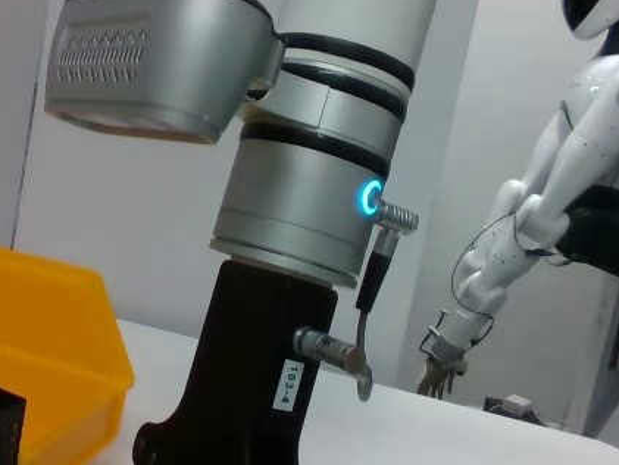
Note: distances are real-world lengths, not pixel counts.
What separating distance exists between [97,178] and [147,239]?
7.8 cm

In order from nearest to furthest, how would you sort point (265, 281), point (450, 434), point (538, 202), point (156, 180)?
1. point (265, 281)
2. point (450, 434)
3. point (156, 180)
4. point (538, 202)

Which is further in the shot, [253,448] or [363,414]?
[363,414]

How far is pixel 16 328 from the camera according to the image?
0.55m

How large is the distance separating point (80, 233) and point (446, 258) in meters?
1.89

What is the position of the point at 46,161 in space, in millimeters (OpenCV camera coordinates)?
(-264, -72, 881)

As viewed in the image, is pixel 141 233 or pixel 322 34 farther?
pixel 141 233

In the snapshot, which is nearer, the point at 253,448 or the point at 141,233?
the point at 253,448

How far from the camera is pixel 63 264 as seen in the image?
0.54 m

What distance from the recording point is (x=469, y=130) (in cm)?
261.2

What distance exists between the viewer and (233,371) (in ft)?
1.13

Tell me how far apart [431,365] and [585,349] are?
39.4 centimetres

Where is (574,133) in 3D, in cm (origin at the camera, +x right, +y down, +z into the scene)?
(56.1, -21.3, 197.3)

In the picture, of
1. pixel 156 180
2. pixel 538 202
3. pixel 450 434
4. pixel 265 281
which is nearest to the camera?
pixel 265 281

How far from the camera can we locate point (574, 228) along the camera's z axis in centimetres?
199.5

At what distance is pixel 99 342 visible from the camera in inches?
21.06

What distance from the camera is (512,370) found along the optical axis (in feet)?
8.83

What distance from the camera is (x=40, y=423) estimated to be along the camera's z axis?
0.54m

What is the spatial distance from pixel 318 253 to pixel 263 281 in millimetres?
24

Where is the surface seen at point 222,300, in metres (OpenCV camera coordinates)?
(-0.034, 0.027, 0.351)

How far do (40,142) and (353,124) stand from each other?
60.6cm

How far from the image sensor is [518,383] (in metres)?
2.69

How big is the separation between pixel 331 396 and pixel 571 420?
5.373 ft
